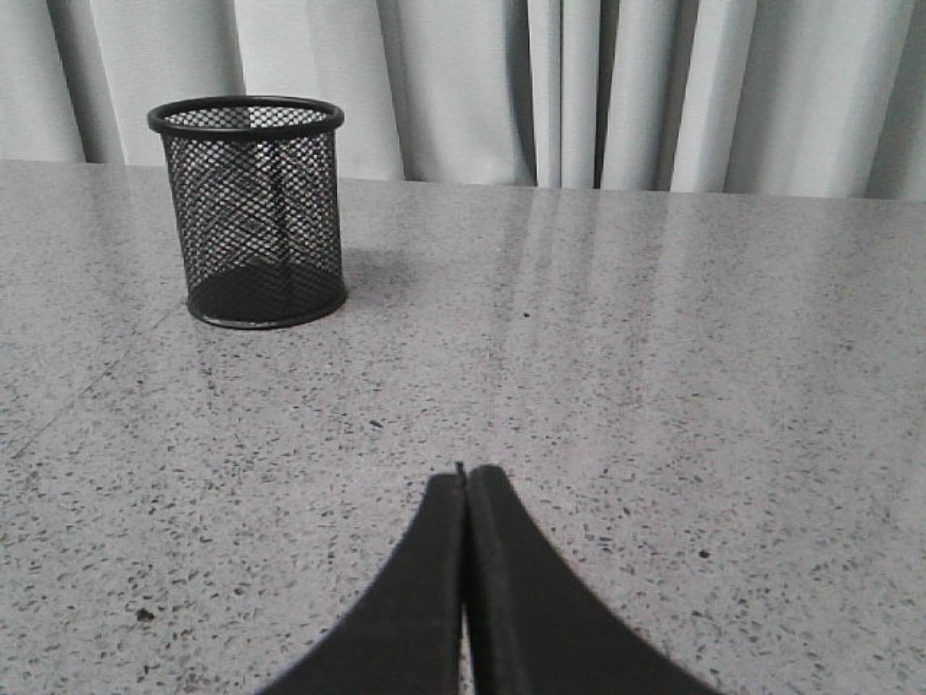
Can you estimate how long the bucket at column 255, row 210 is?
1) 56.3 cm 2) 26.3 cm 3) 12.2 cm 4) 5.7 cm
3)
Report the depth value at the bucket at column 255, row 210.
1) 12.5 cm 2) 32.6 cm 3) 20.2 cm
2)
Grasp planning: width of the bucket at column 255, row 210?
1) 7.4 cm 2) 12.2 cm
1)
